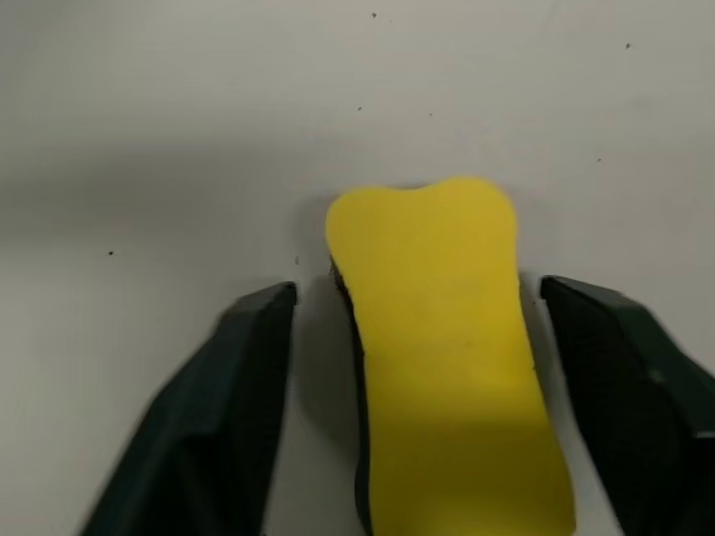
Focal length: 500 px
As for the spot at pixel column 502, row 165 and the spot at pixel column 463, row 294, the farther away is the spot at pixel column 502, row 165.
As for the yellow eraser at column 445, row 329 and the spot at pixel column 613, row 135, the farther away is the spot at pixel column 613, row 135.
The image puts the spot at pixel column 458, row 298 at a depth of 9.7 centimetres.
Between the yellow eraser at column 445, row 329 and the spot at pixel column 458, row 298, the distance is 1.0 centimetres.
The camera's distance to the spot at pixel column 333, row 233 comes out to 9.9 centimetres.
